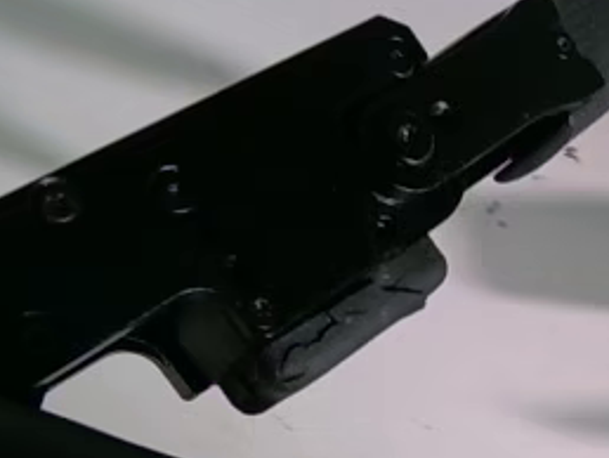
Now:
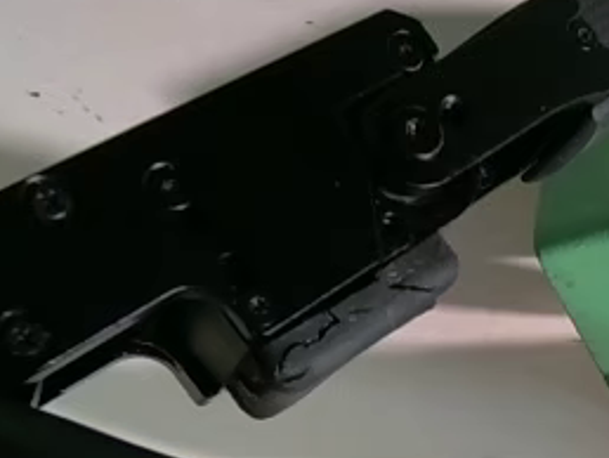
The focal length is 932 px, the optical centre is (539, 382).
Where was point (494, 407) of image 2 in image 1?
out of view
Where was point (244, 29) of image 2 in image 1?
out of view
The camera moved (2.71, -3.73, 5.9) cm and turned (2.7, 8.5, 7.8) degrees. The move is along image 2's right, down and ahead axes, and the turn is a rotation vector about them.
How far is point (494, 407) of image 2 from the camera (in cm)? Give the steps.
Same point in image 1: out of view, so can't triangulate
Depth by eye: about 25.9 cm
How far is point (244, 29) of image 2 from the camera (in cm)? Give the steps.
Same point in image 1: out of view, so can't triangulate
Depth by eye: about 18.3 cm
